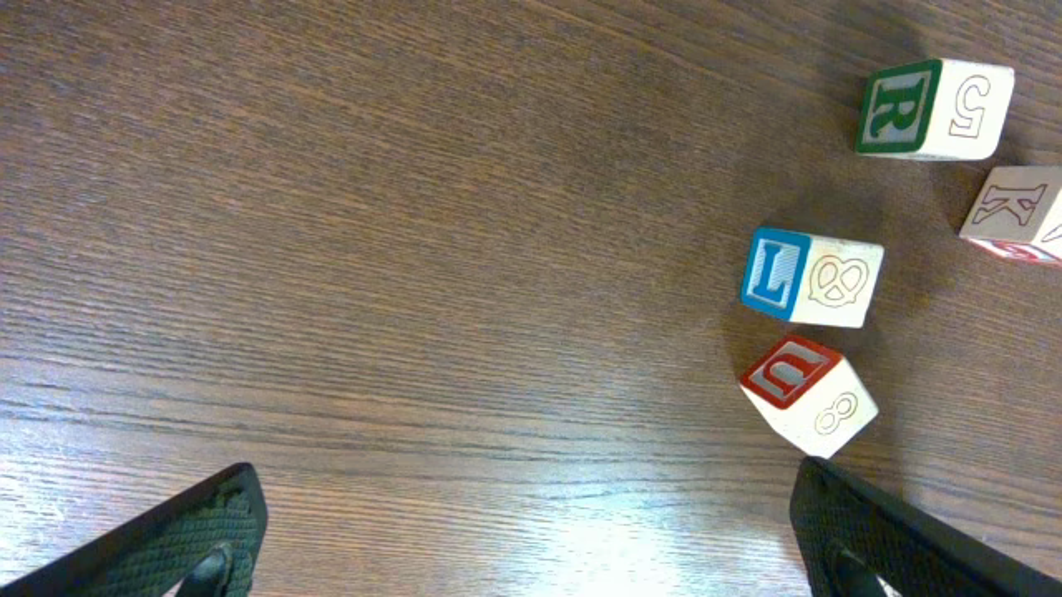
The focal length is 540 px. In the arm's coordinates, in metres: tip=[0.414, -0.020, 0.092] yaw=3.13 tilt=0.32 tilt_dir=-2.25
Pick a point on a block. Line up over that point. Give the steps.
Block: at (935, 100)
Spot straight below the gripper: (472, 338)
Gap right in the image ≈ 0.149 m
Gap up in the image ≈ 0.082 m
Image right, in the arm's axes = (cos(yaw), sin(yaw)) = (cos(3.13), sin(3.13)) = (-1.000, 0.012)
Image up, in the arm's axes = (-sin(yaw), cos(yaw)) = (-0.012, -1.000)
Move = gap right * image right + gap up * image up = 0.149 * (-1.000, 0.012) + 0.082 * (-0.012, -1.000) = (-0.150, -0.080) m
Target = tip + move = (0.414, -0.020) + (-0.150, -0.080) = (0.264, -0.100) m
Distance to move = sqrt((-0.150)^2 + (-0.080)^2) = 0.170 m
Already lined up (within 0.02 m)? 0.170 >= 0.02, so no
